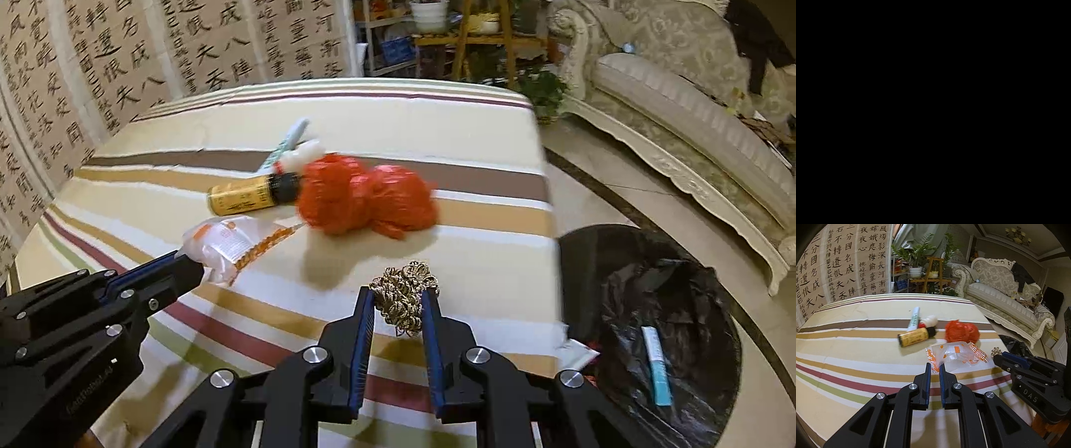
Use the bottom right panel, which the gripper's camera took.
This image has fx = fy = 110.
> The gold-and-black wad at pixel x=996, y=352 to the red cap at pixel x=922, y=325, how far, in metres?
0.150 m
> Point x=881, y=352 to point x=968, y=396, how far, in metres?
0.158 m
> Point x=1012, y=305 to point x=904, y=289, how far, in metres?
1.579 m
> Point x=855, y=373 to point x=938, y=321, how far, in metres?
0.213 m
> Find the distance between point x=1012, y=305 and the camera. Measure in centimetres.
114.9 cm
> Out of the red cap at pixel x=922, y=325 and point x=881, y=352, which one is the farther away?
the red cap at pixel x=922, y=325
